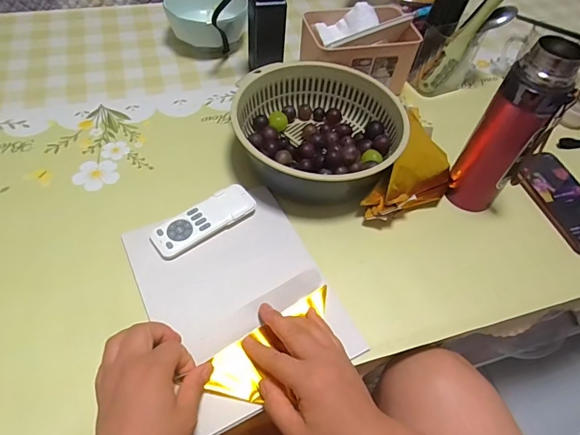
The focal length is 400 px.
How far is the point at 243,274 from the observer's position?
45.6 centimetres

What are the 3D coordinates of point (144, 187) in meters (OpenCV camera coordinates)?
(-0.191, -0.040, 0.531)

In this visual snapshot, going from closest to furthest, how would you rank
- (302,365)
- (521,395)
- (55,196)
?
(302,365) < (55,196) < (521,395)

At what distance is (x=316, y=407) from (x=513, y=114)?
0.355 metres

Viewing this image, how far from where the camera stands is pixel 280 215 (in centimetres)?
50.3

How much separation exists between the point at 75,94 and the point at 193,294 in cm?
40.6

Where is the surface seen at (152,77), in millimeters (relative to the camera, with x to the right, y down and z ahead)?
(-228, -231, 668)

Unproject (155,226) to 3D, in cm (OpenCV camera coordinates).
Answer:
(-15.8, 1.1, 47.4)

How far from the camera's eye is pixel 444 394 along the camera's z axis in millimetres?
398

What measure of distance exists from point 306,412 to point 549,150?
1.804ft

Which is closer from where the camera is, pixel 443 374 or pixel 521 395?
pixel 443 374

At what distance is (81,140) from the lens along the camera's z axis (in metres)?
0.571

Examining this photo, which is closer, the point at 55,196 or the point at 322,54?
the point at 55,196

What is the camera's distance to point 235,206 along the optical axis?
0.495m

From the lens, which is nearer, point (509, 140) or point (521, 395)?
point (509, 140)

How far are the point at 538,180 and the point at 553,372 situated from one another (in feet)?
1.959

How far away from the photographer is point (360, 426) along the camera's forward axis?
1.085ft

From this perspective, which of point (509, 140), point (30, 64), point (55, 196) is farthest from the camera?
point (30, 64)

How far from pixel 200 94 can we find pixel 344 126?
242 millimetres

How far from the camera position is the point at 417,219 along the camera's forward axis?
0.530 m

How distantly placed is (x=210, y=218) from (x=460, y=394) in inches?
12.82

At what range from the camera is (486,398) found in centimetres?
40.6

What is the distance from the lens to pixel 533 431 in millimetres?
908
